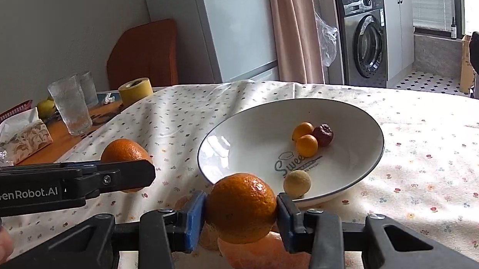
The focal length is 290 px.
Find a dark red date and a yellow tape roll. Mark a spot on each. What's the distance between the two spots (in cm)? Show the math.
Dark red date: pixel (325, 135), depth ≈ 33.0 cm
Yellow tape roll: pixel (135, 91), depth ≈ 62.7 cm
Difference in the image plane ≈ 35.7 cm
Depth difference = 62.7 − 33.0 = 29.7 cm
Distance = √(difference in the image plane² + depth difference²) = √(35.7² + 29.7²) = 46.4 cm
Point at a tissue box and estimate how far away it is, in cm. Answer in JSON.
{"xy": [24, 137], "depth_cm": 50.9}
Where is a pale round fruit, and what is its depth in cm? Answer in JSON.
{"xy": [297, 183], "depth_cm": 26.5}
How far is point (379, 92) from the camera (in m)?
0.460
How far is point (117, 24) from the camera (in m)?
1.310
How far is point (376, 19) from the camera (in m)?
1.763
